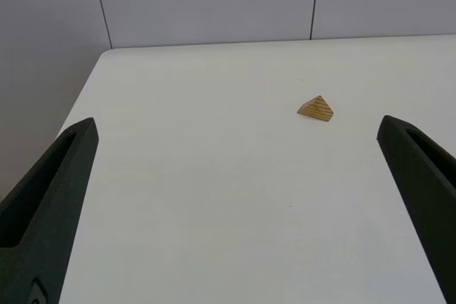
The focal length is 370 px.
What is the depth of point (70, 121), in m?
0.550
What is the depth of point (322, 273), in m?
0.351
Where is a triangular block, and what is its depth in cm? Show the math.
Location: (315, 108)
Opposite edges: (304, 103), (333, 111)
Size in pixels = √((333 - 304)² + (111 - 103)²) = 30 px
True size ≈ 4.2 cm
Depth = focal length · true size / size in pixels = 370 · 4.2 / 30 = 51.8 cm
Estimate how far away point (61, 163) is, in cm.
9.6
